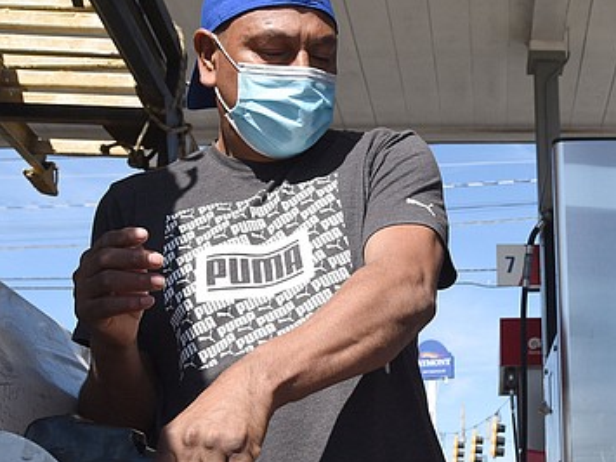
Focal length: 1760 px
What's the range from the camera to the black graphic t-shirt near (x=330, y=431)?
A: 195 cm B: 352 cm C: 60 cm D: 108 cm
A
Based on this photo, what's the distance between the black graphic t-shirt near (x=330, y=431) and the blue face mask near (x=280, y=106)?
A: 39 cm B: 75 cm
A
